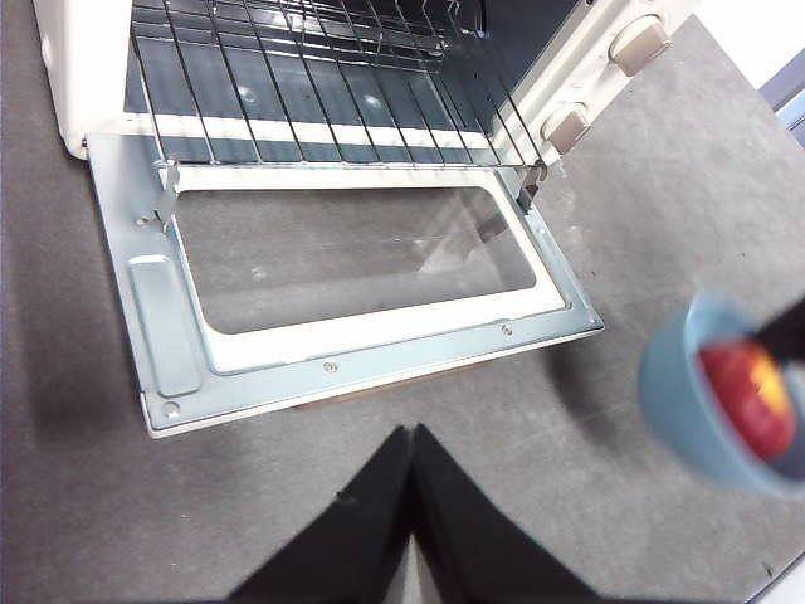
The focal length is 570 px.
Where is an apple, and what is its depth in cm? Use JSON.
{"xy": [742, 371], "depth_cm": 32.6}
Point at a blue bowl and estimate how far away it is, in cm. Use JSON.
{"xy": [681, 408], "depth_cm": 31.2}
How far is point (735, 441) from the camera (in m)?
0.298
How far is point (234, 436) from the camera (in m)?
0.291
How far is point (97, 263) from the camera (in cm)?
30.5
